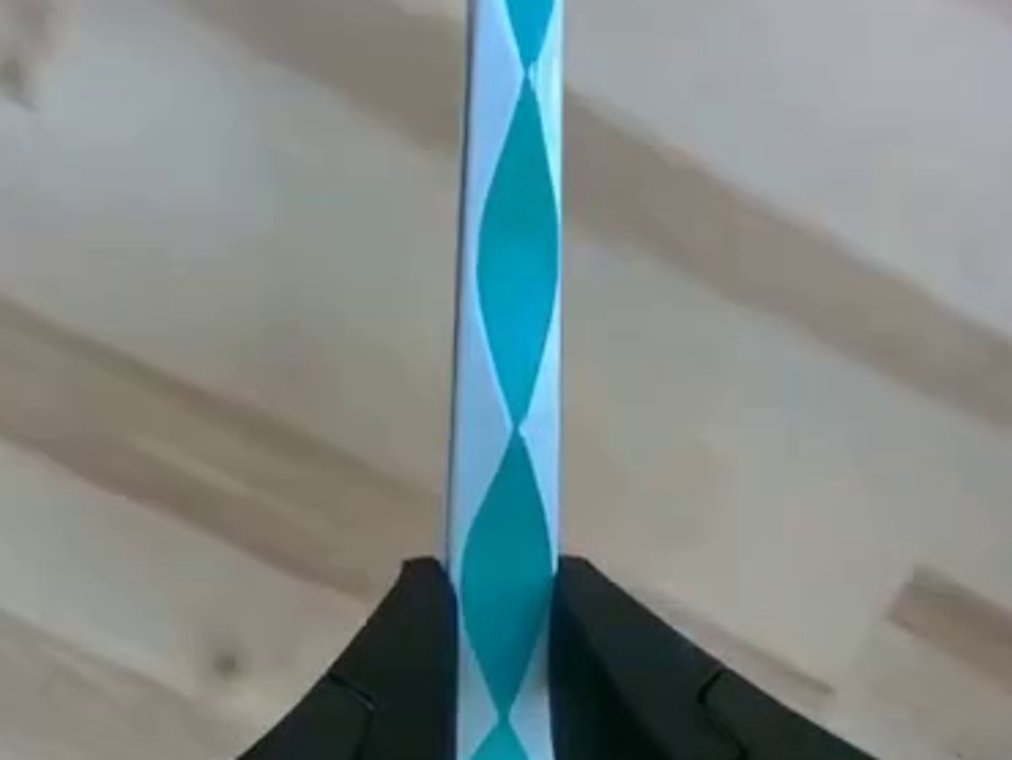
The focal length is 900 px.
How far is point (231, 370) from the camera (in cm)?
16.0
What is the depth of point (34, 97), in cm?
14.9
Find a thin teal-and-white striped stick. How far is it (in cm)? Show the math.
Location: (510, 296)
Opposite edges: (453, 391), (560, 392)
Size in the image = sqrt((560 - 453)**2 + (392 - 391)**2) = 107 px
True size ~ 1.1 cm
Distance from the camera = focal length * true size / size in the image = 900 * 1.1 / 107 = 9.3 cm
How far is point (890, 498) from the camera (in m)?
0.167
